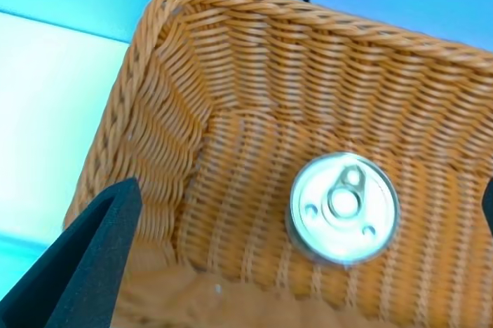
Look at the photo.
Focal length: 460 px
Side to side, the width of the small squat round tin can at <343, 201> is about 6.8 cm.
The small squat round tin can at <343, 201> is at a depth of 28.0 cm.
